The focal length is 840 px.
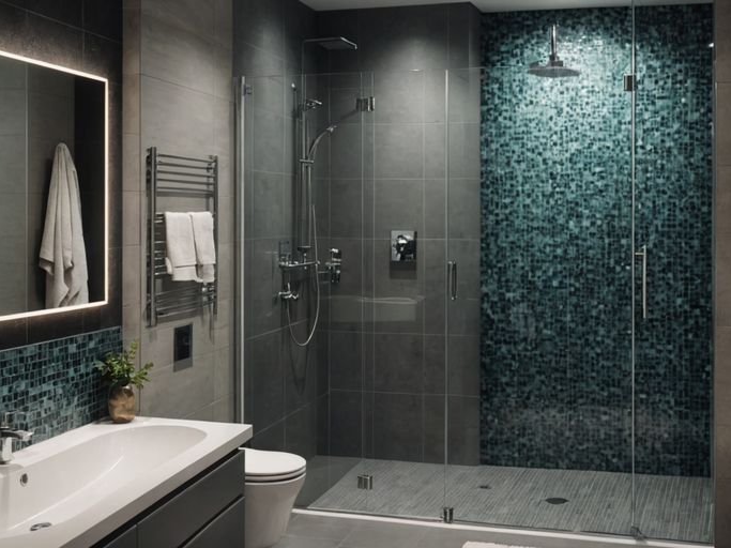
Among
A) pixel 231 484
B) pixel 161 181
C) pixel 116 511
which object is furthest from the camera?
pixel 161 181

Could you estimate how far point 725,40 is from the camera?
11.1ft

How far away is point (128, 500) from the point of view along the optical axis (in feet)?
7.56

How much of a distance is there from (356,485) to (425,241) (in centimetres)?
122

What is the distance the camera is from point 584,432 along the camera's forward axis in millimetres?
3772

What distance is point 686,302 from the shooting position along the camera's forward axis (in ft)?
11.7

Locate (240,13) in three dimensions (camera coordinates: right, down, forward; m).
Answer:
(-0.62, -1.29, 4.19)

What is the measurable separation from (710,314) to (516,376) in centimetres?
90

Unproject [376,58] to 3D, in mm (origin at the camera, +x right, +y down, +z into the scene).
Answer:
(65, -1277, 4988)

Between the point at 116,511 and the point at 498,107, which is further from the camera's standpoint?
the point at 498,107

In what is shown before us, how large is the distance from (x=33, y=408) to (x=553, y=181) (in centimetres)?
232

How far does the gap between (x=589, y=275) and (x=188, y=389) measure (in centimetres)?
188

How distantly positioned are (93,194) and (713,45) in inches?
101

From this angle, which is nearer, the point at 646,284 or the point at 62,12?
the point at 62,12

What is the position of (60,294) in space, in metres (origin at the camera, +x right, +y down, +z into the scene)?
(-1.09, 0.07, 3.08)

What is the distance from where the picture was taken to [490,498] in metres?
3.93

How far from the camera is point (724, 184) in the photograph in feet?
11.2

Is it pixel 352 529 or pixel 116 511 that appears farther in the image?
pixel 352 529

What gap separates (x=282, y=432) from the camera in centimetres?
412

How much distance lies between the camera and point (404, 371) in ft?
13.1

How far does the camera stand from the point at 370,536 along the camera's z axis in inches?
149

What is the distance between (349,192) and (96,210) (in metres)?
1.20

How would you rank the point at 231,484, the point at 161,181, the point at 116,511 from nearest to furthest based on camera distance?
the point at 116,511 → the point at 231,484 → the point at 161,181
